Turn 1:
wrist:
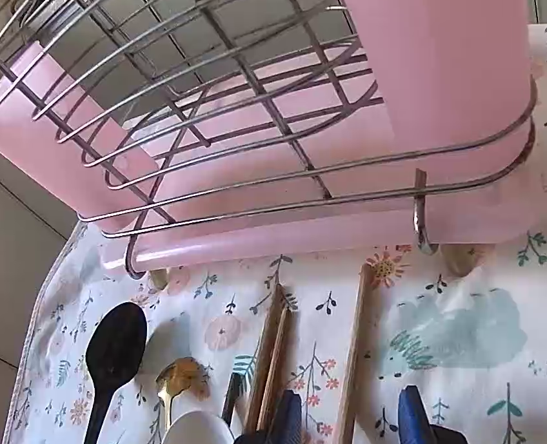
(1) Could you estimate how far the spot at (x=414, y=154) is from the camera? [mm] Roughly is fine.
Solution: Approximately 132mm
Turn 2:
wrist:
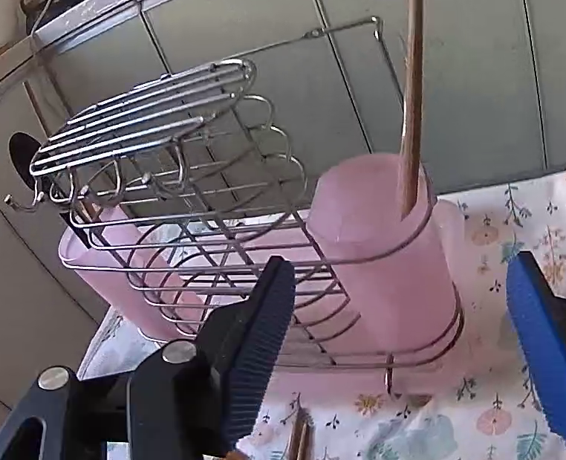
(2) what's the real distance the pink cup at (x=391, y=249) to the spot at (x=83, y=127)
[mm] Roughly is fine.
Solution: Approximately 182mm
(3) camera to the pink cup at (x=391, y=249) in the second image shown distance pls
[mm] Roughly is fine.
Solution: Approximately 198mm
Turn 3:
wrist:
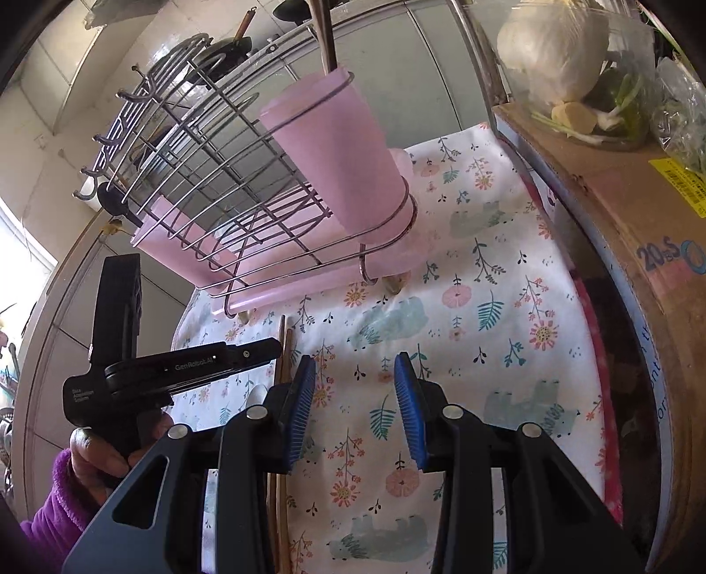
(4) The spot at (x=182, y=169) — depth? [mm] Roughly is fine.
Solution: Approximately 832mm
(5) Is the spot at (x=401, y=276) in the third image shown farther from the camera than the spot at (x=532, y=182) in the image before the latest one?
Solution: No
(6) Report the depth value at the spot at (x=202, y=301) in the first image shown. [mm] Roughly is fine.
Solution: Approximately 223mm
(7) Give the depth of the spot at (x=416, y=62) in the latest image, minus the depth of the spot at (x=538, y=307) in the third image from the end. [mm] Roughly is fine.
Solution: 425mm
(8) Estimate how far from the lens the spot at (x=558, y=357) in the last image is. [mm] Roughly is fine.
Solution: Approximately 132mm
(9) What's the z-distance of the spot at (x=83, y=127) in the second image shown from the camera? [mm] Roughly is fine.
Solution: Approximately 244mm
